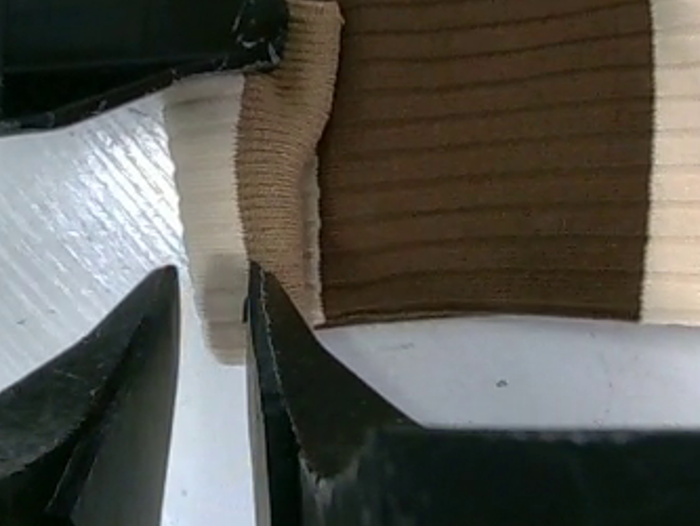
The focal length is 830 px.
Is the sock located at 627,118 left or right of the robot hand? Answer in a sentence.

For alignment with the sock located at 627,118, the direction of travel is right.

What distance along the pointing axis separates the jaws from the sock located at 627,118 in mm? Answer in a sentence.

The sock located at 627,118 lies ahead of the gripper tips, along the gripper axis, by 32 millimetres.

